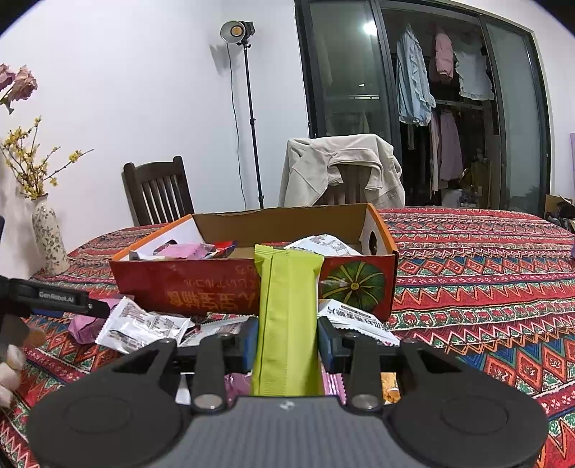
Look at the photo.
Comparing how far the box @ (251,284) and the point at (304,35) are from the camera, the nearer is the box @ (251,284).
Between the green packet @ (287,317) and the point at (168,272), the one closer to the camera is the green packet @ (287,317).
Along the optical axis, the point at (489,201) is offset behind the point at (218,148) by 132.9 cm.
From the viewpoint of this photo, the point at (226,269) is 24.5 cm away.
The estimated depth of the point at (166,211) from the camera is 107.0 cm.
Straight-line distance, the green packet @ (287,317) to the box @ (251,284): 12.4 cm.
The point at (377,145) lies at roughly 106.3 cm from the camera.
